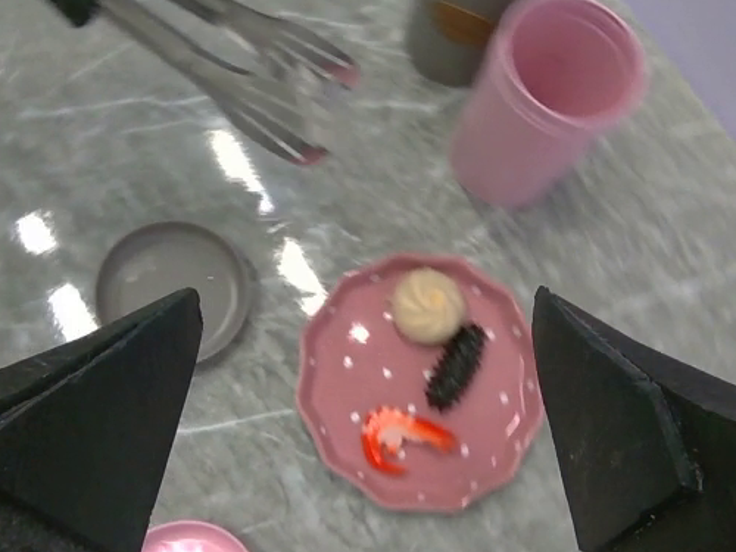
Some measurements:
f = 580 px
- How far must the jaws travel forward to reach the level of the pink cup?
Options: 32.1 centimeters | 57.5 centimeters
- 32.1 centimeters
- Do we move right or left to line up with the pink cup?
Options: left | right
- right
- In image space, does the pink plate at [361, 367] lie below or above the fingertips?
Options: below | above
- below
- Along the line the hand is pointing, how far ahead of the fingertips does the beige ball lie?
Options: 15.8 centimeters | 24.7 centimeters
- 15.8 centimeters
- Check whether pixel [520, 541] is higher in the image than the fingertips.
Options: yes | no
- no
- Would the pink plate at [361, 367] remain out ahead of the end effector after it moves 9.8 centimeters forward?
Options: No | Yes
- Yes
